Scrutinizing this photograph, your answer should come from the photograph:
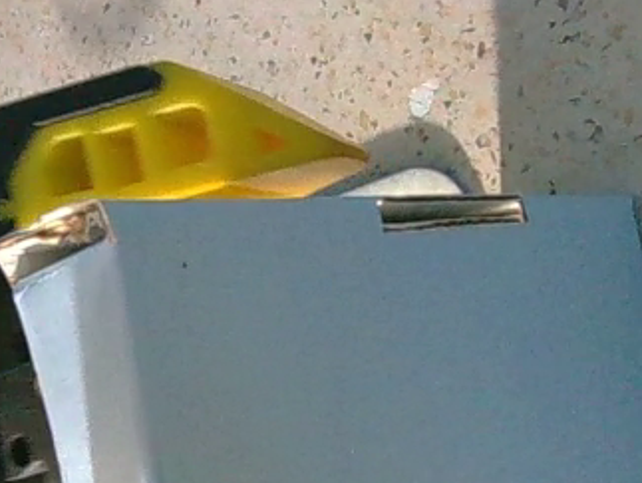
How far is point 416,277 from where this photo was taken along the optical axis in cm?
12.0

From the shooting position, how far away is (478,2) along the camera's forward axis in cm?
20.2

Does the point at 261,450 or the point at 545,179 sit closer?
the point at 261,450

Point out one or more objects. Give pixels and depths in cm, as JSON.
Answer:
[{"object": "top panel", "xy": [380, 388], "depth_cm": 10.9}]

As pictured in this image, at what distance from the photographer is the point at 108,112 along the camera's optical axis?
0.460 ft

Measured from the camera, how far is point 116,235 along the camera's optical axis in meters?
0.09

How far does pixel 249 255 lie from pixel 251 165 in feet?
0.14

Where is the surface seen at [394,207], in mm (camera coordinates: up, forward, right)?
(5, 121, 11)

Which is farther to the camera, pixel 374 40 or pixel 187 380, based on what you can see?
pixel 374 40

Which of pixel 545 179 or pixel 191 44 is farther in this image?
pixel 191 44

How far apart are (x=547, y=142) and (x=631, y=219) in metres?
0.03

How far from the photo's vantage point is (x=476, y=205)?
13.6cm

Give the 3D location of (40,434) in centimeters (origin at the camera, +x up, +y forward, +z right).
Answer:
(-3.6, 14.0, -5.3)

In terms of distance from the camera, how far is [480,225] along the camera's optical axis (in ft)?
0.44

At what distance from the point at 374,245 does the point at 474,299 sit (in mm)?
23

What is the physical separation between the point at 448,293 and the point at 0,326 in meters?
0.09

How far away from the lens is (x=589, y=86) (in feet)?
0.61

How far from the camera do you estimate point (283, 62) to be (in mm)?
244
